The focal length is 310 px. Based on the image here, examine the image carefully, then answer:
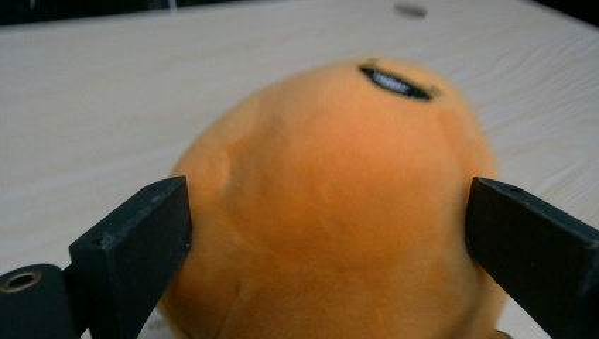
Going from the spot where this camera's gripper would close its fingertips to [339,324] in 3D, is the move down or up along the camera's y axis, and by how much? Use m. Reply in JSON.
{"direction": "down", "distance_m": 0.043}

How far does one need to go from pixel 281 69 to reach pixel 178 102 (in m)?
0.106

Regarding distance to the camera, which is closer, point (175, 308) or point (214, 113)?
point (175, 308)

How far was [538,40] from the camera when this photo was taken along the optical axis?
0.409m

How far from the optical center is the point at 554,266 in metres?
0.066

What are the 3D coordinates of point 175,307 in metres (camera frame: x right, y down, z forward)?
(-0.043, 0.048, 0.106)

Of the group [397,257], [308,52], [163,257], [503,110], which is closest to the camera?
[163,257]

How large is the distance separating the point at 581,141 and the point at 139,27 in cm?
45.2

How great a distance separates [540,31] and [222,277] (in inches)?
21.32

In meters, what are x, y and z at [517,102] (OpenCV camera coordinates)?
(0.216, -0.067, 0.302)

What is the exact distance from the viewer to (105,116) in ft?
0.778

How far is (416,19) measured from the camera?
42.2 centimetres

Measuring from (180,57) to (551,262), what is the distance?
1.059 feet

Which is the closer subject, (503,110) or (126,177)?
(126,177)

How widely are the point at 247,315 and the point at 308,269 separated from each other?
0.025 metres

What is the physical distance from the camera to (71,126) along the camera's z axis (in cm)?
22.7

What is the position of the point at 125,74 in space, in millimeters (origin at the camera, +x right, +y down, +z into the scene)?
(-159, -87, 277)

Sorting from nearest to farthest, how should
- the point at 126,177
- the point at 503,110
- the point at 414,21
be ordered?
the point at 126,177, the point at 503,110, the point at 414,21

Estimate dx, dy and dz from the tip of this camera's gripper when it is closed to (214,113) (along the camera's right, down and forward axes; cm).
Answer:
(-8.0, -5.3, 13.7)

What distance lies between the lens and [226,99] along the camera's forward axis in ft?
0.868

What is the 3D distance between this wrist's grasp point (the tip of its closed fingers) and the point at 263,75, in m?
0.210

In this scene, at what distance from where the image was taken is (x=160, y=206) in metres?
0.078

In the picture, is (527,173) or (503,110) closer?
(527,173)

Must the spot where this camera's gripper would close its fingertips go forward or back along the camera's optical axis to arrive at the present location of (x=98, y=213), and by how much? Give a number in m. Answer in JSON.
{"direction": "forward", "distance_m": 0.067}

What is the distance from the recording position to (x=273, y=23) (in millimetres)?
372

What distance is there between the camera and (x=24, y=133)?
0.219 meters

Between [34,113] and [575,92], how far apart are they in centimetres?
50.7
